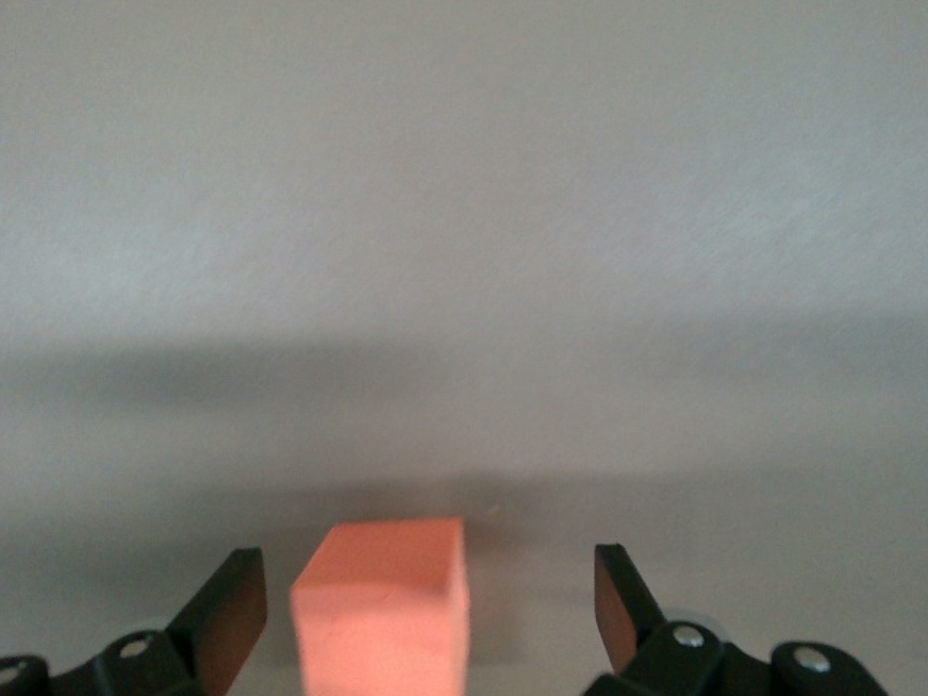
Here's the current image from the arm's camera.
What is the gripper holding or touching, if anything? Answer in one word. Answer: Nothing
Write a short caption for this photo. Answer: Orange block between gripper fingers
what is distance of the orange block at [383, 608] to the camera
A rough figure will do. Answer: approx. 0.20 m
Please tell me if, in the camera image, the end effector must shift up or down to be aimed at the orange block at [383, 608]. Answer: down
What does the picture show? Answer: A pinkish-orange block sits on a plain grey surface between the two black fingers of an open gripper.
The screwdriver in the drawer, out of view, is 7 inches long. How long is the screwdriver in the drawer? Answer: The screwdriver is 7 inches long.
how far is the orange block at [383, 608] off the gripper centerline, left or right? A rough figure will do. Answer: left 0.02 m
